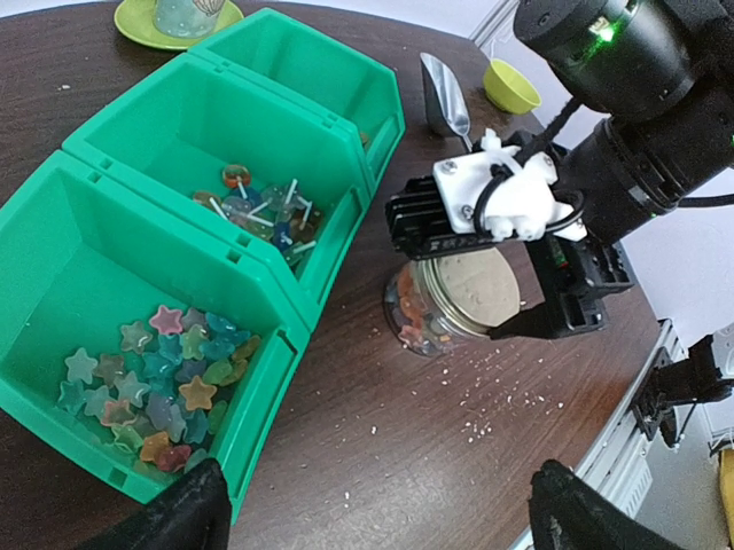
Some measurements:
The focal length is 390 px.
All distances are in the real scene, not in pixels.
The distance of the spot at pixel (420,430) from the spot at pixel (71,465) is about 23.9 cm.
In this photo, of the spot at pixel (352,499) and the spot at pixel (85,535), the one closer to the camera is the spot at pixel (85,535).
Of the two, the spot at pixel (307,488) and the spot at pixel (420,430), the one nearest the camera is the spot at pixel (307,488).
